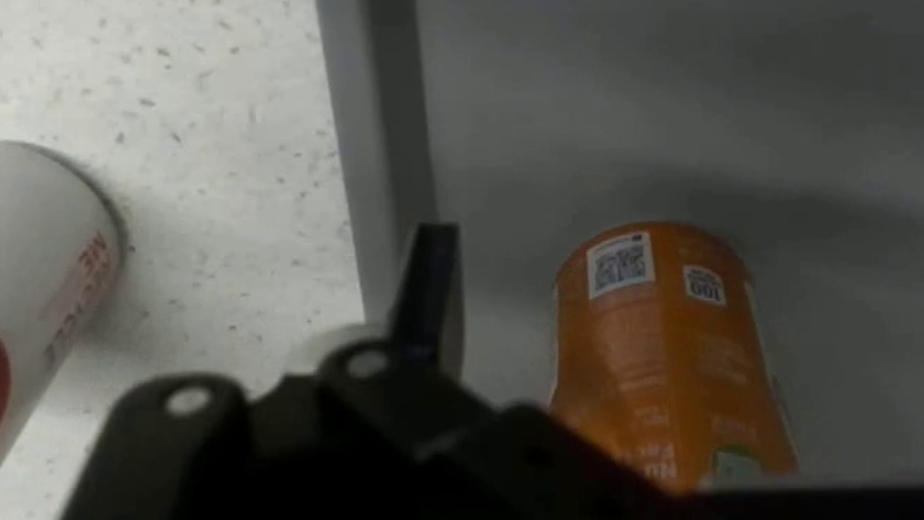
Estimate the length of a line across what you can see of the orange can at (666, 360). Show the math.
True size ≈ 5.1 cm
Opposite edges: (552, 390), (758, 336)
Size in pixels = √((758 - 552)² + (390 - 336)²) = 213 px
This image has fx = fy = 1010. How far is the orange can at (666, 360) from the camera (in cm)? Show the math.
Depth = focal length × true size / size in pixels = 1010 × 5.1 / 213 = 24.2 cm
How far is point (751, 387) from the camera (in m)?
0.224
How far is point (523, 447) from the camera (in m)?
0.092
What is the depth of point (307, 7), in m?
0.246
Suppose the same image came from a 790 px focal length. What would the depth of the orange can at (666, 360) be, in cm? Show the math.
Depth = focal length × true size / size in pixels = 790 × 5.1 / 213 = 18.9 cm
